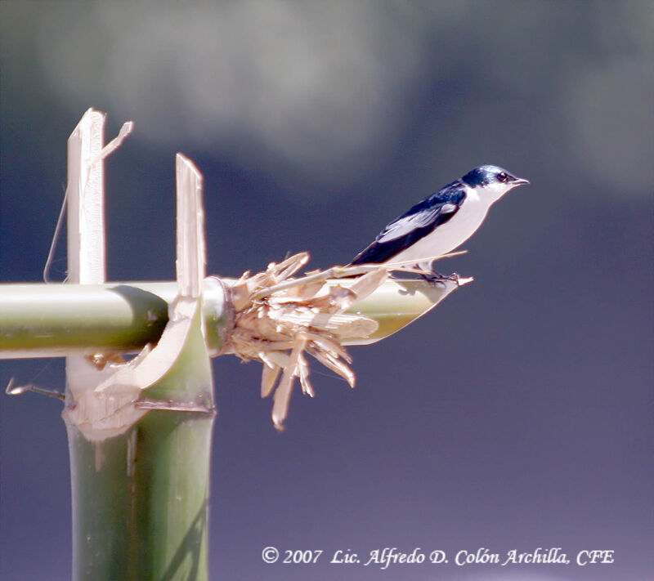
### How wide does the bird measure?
I'd estimate 3.7 cm.

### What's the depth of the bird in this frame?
76.2 cm.

